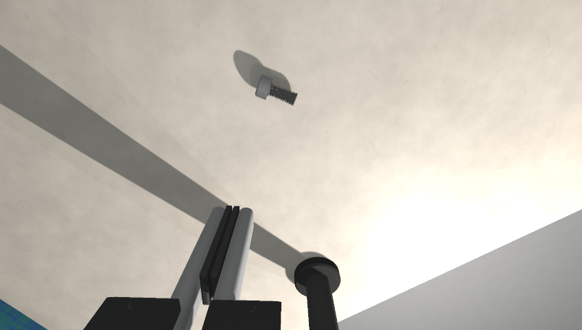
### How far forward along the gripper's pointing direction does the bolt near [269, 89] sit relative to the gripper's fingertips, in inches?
About 11.5 inches.

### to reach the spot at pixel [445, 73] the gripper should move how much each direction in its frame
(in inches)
Right 9.8 inches; up 1.1 inches; forward 12.6 inches.

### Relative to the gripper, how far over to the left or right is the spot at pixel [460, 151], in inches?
Right 11.9 inches.

